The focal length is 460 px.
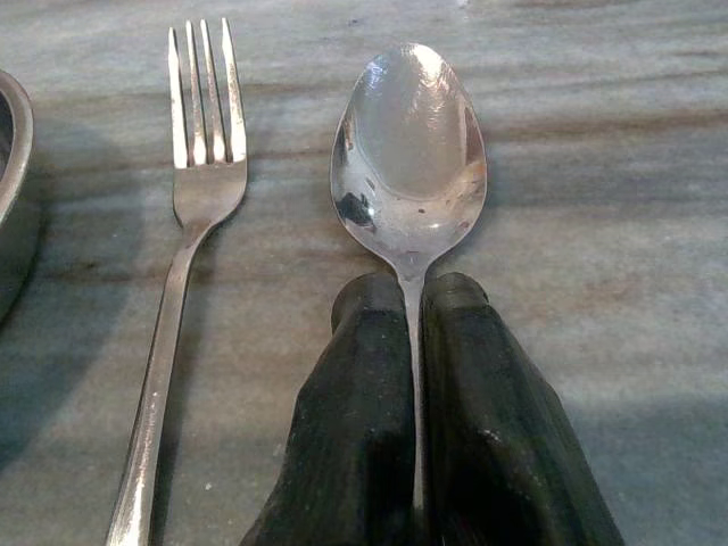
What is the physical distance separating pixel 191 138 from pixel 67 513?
100 mm

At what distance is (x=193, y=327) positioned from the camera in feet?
0.337

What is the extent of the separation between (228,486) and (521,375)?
55 millimetres

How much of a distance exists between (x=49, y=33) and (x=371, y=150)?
0.559 ft

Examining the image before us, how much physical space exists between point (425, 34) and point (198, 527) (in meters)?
0.160

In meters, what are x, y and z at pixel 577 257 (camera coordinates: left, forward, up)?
(-0.049, 0.104, 0.002)

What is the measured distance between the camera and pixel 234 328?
102mm

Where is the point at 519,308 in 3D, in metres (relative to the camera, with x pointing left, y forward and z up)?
(-0.033, 0.097, -0.009)

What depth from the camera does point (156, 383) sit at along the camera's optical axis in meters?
0.095

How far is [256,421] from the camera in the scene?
0.290 feet

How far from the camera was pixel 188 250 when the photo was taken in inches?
4.48

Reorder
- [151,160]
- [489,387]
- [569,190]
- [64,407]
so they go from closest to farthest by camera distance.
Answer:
[489,387] → [64,407] → [569,190] → [151,160]

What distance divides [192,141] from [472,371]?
0.361ft

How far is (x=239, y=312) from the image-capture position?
104 millimetres

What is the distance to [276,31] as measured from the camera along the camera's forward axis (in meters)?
0.176

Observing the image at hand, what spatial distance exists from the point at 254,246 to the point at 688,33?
150 mm

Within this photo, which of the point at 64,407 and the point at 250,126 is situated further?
the point at 250,126

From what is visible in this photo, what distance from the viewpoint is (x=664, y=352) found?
0.292 feet

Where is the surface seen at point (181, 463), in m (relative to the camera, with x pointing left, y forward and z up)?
(0.033, 0.086, -0.037)

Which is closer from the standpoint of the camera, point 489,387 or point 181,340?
point 489,387

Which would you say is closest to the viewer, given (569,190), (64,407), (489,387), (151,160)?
(489,387)

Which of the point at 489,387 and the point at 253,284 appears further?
the point at 253,284

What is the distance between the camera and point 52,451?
9.0 centimetres
